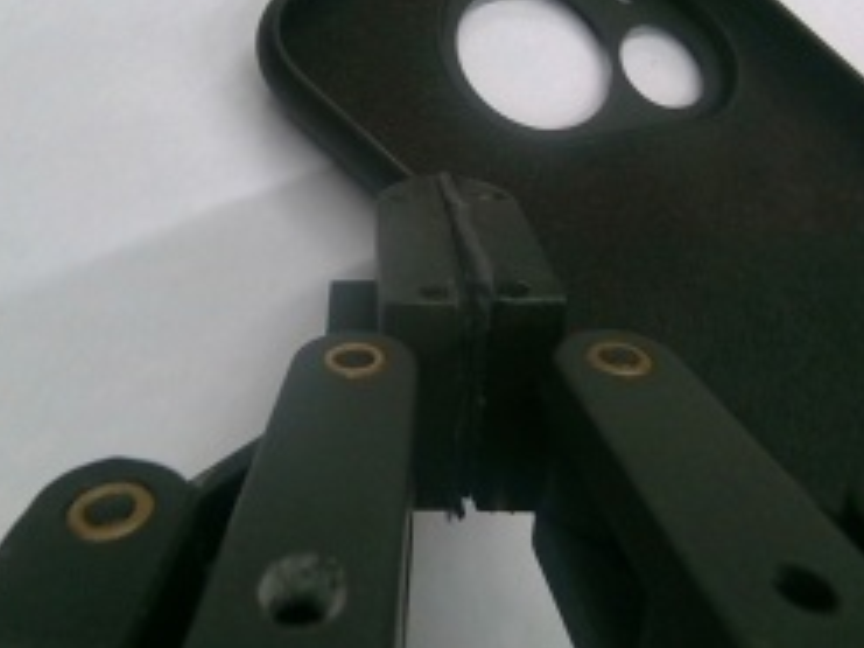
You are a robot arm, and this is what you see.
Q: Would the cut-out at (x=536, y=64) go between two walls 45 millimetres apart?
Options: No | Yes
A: Yes
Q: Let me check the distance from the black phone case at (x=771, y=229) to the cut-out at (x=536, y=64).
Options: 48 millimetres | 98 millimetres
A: 48 millimetres
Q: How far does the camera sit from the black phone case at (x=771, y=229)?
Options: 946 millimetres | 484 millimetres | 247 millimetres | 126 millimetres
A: 126 millimetres
